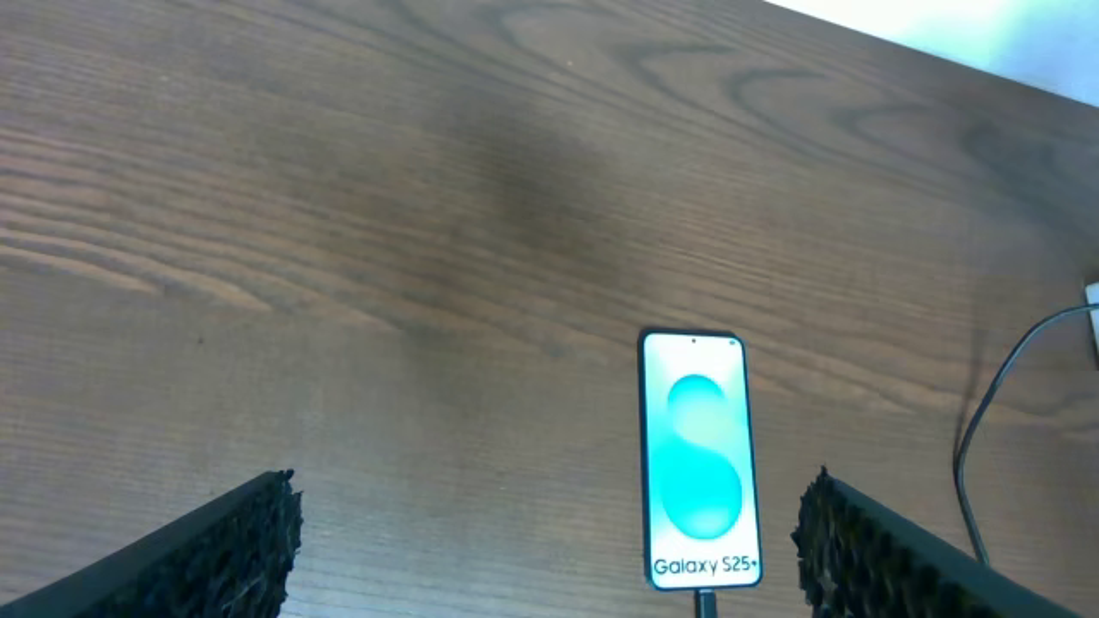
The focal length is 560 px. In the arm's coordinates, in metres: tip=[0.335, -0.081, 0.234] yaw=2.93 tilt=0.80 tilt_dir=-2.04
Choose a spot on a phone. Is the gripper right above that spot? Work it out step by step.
Phone: pixel (699, 505)
Where the gripper would land: (439, 491)
Error right in the image ≈ 0.160 m
Error up in the image ≈ -0.006 m
Image right, in the arm's axes = (cos(yaw), sin(yaw)) = (cos(2.93), sin(2.93)) = (-0.978, 0.210)
Image up, in the arm's axes = (-sin(yaw), cos(yaw)) = (-0.210, -0.978)
Move = error right × image right + error up × image up = 0.160 × (-0.978, 0.210) + (-0.006) × (-0.210, -0.978) = (-0.155, 0.039) m
New position = tip + move = (0.335, -0.081) + (-0.155, 0.039) = (0.180, -0.042) m
Distance to move = √((-0.155)² + 0.039²) = 0.160 m
Lined up (within 0.02 m)? 0.160 ≥ 0.02, so no
